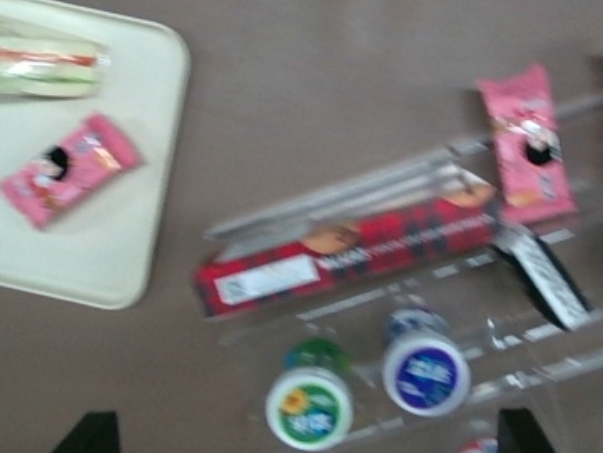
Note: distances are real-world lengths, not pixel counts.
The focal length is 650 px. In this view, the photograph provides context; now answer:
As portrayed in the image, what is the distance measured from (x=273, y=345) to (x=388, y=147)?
213 mm

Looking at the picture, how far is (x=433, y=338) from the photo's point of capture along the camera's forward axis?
0.43 metres

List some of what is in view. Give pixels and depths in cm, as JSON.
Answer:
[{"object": "sandwich", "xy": [2, 57], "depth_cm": 58.9}]

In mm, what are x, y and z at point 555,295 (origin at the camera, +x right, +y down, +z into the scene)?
(178, 48, 441)

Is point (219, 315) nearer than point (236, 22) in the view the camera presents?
Yes

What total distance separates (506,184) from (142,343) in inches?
14.41

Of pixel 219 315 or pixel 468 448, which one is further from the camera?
pixel 219 315

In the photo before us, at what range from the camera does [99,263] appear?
0.62m

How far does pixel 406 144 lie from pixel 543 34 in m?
0.16

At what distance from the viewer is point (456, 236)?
0.47 metres

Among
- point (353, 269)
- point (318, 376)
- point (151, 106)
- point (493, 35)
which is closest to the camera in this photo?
point (318, 376)

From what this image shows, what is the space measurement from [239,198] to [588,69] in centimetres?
33.7

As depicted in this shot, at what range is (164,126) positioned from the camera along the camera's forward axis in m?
0.59

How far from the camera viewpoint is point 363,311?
1.924 ft

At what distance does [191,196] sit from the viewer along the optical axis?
60.3cm

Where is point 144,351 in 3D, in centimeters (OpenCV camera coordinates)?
(-14.7, 11.8, 62.8)

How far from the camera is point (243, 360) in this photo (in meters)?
0.62

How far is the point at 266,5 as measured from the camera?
0.57 metres
